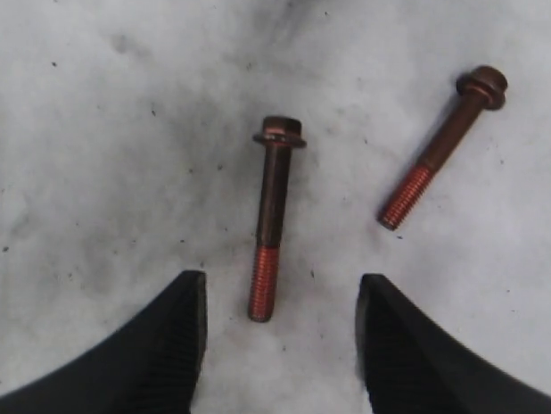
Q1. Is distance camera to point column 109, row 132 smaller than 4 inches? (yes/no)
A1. no

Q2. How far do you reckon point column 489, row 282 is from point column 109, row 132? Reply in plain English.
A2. Between point column 489, row 282 and point column 109, row 132, the distance is 6.1 inches.

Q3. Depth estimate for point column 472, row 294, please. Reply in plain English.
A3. The range from the camera to point column 472, row 294 is 6.9 inches.

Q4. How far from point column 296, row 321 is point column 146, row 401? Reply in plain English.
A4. The vector from point column 146, row 401 to point column 296, row 321 has a length of 3.8 inches.

